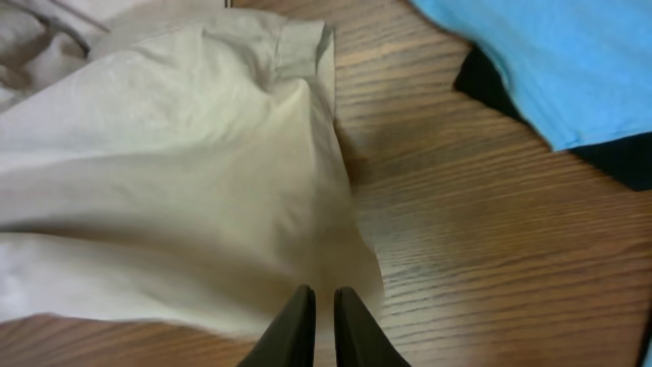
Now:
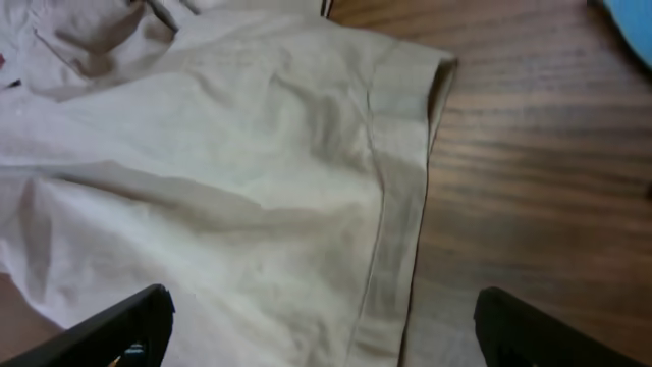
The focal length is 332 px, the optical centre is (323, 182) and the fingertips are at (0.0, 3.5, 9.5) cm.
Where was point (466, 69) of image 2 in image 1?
[339, 39]
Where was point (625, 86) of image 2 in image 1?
[425, 32]
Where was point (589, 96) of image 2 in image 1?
[411, 41]
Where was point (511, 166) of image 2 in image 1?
[383, 93]
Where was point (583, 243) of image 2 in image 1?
[432, 126]
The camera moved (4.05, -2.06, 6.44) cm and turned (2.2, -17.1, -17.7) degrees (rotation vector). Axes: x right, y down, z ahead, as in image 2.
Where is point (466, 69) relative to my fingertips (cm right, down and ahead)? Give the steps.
Match in image 1: (339, 39)
Lens distortion: small
Corrected for the turn = (339, 39) rotated by (-2.2, 17.1, 17.7) degrees = (485, 71)
Disparity in x = 485 - 466 = 19 px
Pixels from centre = 485 - 323 = 162 px
Depth = (focal length * move right - pixels from centre * move ahead) / disparity = (332 * 4.05 - 162 * 6.44) / 19 = (1344.6 - 1043.28) / 19 = 301.32 / 19 = 15.9 cm
Right of the camera = (x - centre x) * depth / focal length = (466 - 323) * 15.9 / 332 = 6.8 cm
Down from the camera = (y - centre y) * depth / focal length = (69 - 182) * 15.9 / 332 = -5.4 cm
From the fingertips = (right, down, depth) - fingertips = (6.8, -5.4, 15.9) - (0.0, 3.5, 9.5) = (6.8, -8.9, 6.4) cm
Would the fingertips close on that exact spot? no
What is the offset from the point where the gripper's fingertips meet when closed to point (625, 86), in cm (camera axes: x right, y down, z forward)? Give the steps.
Match in image 1: (425, 32)
Lens distortion: small
Corrected for the turn = (425, 32) rotated by (-2.2, 17.1, 17.7) degrees = (593, 83)
Disparity in x = 593 - 625 = -32 px
Pixels from centre = 593 - 323 = 270 px
Depth = (focal length * move right - pixels from centre * move ahead) / disparity = (332 * 4.05 - 270 * 6.44) / (-32) = (1344.6 - 1738.8) / (-32) = -394.2 / (-32) = 12.3 cm
Right of the camera ~ 11.3 cm
Down from the camera ~ -3.6 cm
From the fingertips = (right, down, depth) - fingertips = (11.3, -3.6, 12.3) - (0.0, 3.5, 9.5) = (11.3, -7.1, 2.8) cm
Would the fingertips close on that exact spot? no
